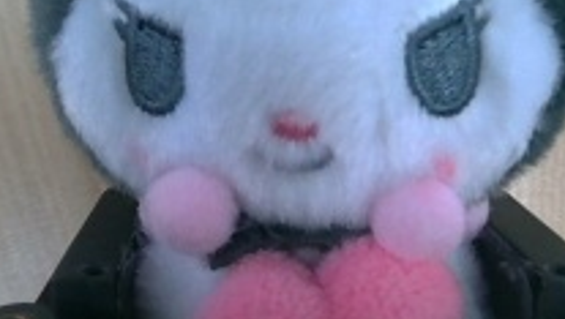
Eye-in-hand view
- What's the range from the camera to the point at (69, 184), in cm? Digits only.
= 12.2
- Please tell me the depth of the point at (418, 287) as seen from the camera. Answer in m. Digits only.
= 0.069
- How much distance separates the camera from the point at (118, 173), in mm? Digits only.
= 73
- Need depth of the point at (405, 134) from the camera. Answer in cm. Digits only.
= 6.7
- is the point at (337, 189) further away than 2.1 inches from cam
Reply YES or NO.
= YES
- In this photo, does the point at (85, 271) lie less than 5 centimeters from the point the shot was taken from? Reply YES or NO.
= NO
